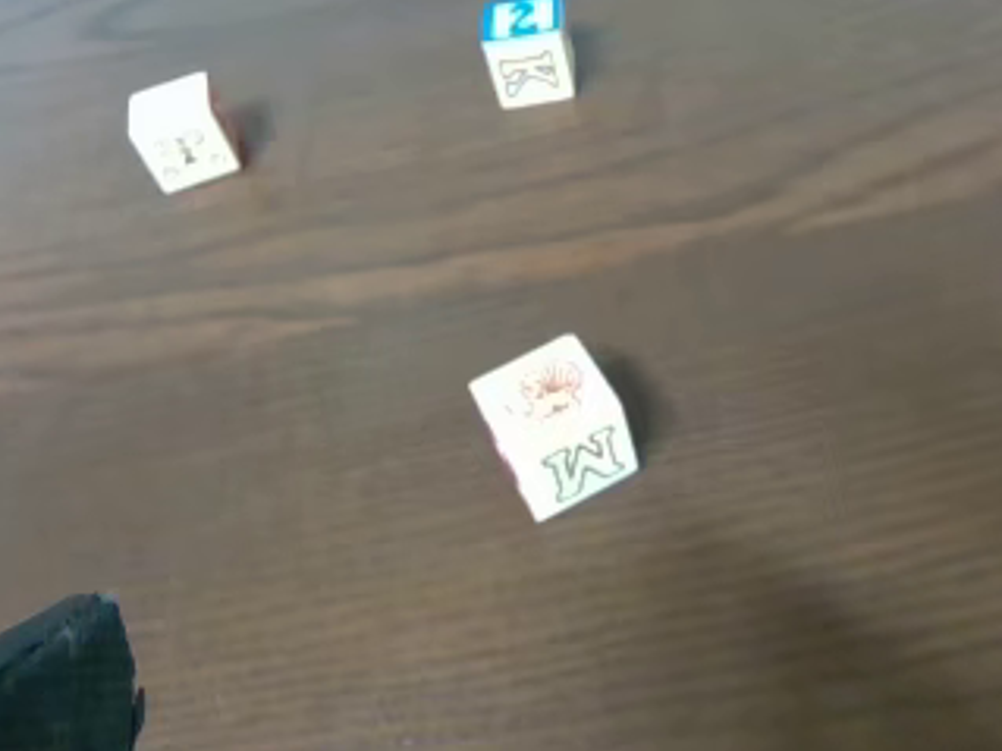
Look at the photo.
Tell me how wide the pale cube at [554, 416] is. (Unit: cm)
3.2
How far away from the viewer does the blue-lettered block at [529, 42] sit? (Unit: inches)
14.6
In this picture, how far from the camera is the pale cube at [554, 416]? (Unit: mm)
252
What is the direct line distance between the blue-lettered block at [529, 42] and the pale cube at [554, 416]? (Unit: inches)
6.7
